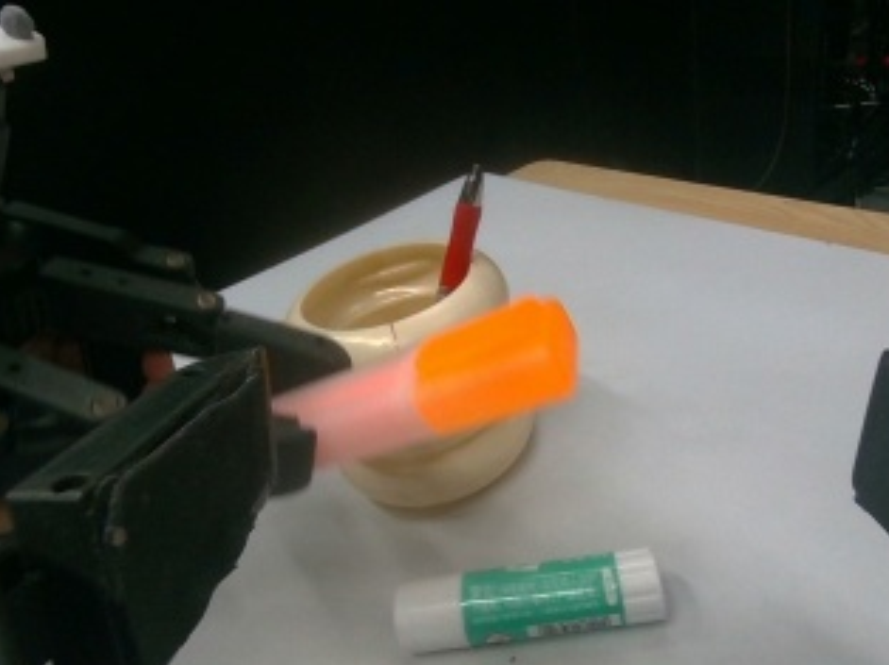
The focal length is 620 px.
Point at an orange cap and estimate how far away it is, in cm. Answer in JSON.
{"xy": [494, 369], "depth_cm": 13.8}
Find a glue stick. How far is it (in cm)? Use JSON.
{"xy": [590, 592], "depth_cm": 21.3}
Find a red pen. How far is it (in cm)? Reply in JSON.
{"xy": [462, 244], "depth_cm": 27.5}
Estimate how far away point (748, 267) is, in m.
0.410
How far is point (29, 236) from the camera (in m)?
0.174
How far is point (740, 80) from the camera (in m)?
1.433
